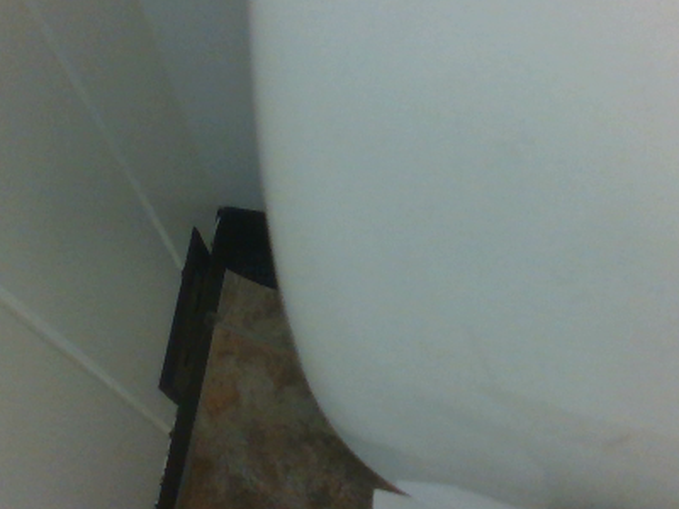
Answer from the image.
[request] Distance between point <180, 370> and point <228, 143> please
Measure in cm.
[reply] 21.3 centimetres
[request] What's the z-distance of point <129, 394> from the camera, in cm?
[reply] 75.4 centimetres
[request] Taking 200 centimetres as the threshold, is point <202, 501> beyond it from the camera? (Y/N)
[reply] N
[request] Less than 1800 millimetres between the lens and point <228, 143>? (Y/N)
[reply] Y
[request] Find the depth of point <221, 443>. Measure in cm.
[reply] 106.2 centimetres
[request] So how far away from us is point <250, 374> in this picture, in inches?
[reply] 43.0 inches
